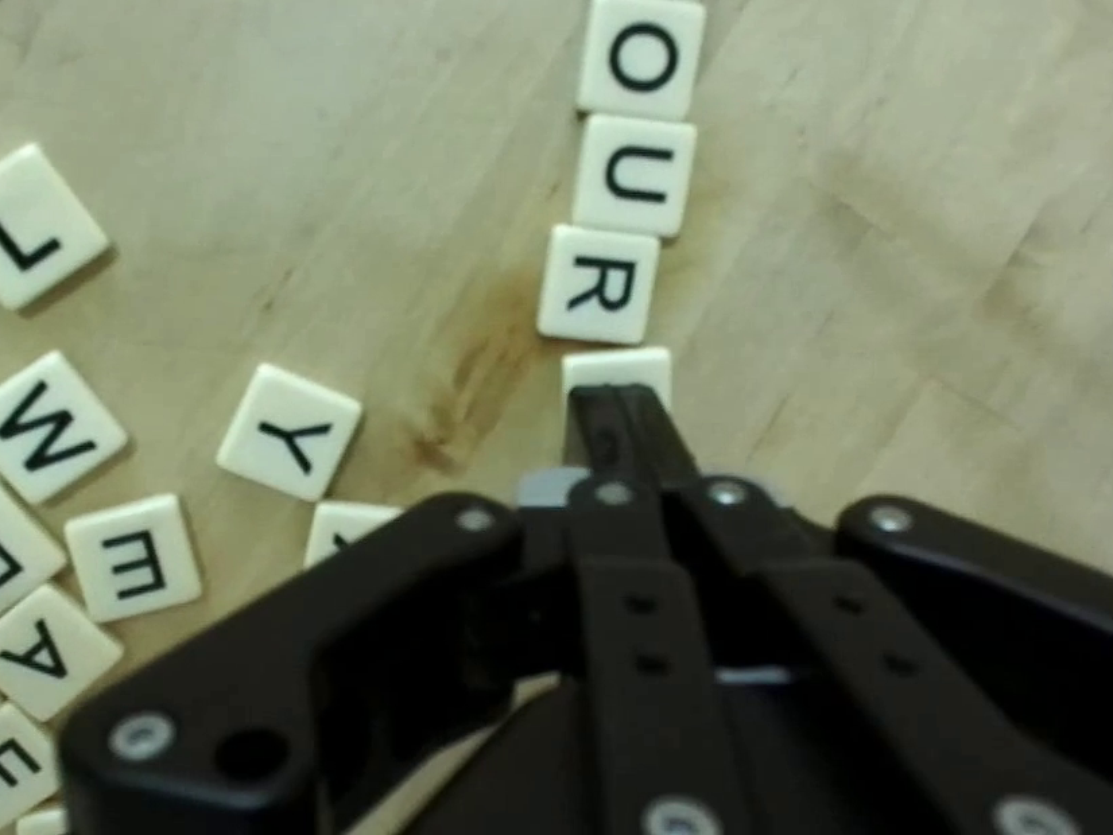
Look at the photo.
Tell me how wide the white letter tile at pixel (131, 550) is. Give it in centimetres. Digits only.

1.9

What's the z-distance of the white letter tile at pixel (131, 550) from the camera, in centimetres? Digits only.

16.3

